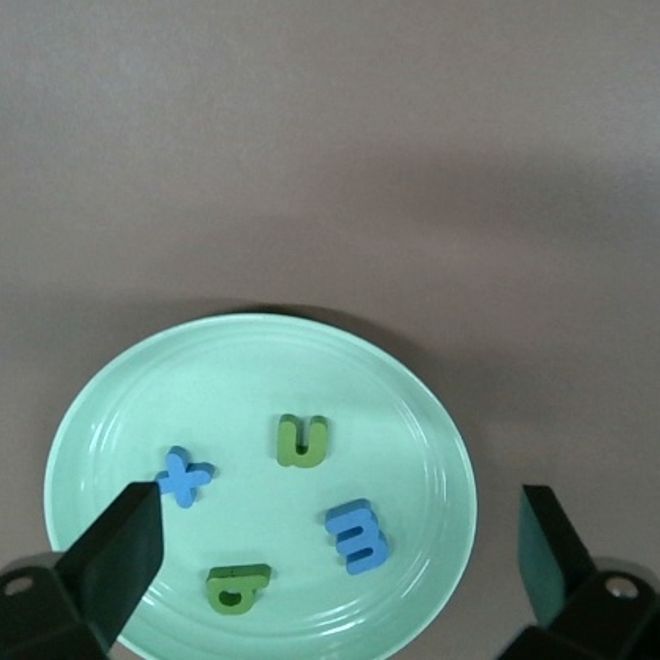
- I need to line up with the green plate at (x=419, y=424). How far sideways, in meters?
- Something like 0.030 m right.
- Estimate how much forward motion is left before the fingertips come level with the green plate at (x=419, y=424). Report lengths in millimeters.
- Around 127 mm forward.
